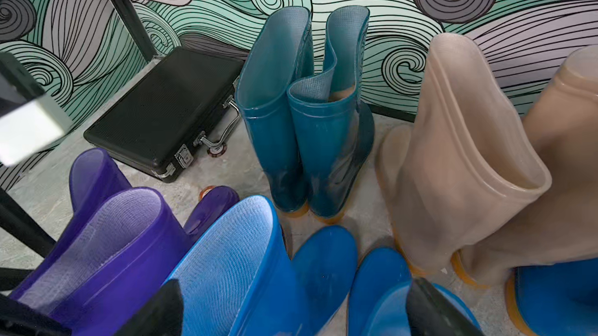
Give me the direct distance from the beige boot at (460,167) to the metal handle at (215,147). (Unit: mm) It comes to 440mm.
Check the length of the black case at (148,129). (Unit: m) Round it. around 0.29m
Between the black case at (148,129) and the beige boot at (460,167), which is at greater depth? The black case is more distant.
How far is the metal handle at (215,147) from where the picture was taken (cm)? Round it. About 55cm.
